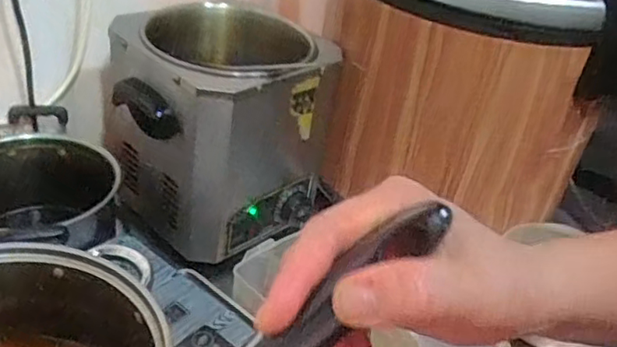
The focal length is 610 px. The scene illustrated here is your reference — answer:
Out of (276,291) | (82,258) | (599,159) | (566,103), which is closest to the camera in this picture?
(276,291)

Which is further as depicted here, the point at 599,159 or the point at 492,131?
the point at 599,159

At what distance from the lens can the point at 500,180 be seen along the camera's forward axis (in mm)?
715

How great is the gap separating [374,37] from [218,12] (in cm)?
19.5

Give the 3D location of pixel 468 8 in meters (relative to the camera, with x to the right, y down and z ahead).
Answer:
(0.157, -0.162, 0.601)

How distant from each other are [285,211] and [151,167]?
6.52 inches

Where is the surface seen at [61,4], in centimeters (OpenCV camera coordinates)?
(-29.4, -20.1, 71.9)

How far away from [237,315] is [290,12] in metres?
0.703

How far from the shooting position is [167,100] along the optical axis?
2.062 feet

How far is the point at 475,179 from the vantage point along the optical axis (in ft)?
2.339

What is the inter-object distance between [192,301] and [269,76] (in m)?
0.238

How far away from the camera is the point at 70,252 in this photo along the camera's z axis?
0.483 meters

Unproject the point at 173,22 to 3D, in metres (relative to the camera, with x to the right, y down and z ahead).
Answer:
(-0.159, -0.178, 0.716)

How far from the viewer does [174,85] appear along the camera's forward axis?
610 mm

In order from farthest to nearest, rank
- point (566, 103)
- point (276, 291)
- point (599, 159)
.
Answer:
point (599, 159) > point (566, 103) > point (276, 291)

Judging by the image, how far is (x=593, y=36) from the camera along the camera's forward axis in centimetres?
60.9

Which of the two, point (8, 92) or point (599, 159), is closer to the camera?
point (8, 92)

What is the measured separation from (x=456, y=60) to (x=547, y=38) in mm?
94

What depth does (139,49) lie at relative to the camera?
641 mm

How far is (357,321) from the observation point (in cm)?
21.8

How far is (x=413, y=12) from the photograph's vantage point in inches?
24.57

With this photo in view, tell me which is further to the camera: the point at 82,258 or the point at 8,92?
the point at 8,92

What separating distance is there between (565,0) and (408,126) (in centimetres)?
19.4
